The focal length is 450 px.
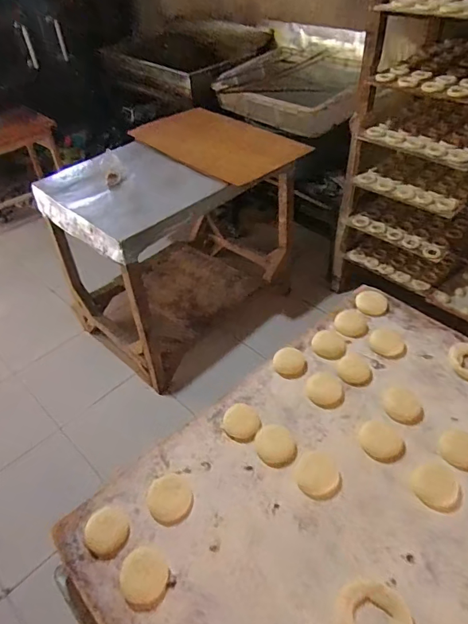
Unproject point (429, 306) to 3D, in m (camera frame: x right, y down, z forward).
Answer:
(0.776, -0.022, 1.768)

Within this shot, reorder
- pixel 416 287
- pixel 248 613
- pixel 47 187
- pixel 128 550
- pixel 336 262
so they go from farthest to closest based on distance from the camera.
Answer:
pixel 336 262 > pixel 416 287 > pixel 47 187 > pixel 128 550 > pixel 248 613

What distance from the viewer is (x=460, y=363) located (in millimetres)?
631

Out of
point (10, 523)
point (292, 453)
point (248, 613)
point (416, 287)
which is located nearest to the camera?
point (248, 613)

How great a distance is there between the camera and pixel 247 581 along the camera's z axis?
46.2 cm

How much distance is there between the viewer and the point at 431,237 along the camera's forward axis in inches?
67.88

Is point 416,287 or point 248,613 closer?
point 248,613

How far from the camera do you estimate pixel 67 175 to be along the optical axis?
170.5cm

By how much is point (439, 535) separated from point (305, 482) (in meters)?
0.149

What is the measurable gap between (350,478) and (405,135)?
1420 mm

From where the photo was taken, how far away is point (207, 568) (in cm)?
47.1

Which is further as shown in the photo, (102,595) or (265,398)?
(265,398)

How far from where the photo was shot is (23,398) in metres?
1.751

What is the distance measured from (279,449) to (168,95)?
2.081 meters

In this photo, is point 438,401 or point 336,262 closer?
point 438,401

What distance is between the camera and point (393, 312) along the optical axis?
0.720 metres

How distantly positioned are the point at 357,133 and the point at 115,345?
128.6cm

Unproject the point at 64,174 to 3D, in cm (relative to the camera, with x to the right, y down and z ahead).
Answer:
(-65.7, -53.2, 172.9)

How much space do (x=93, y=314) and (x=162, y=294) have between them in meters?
0.350

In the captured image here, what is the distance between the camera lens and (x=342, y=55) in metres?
2.083

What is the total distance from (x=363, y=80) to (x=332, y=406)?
1319mm

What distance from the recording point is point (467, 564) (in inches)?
18.01

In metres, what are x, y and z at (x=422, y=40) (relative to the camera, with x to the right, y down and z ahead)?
(0.721, -1.039, 1.708)
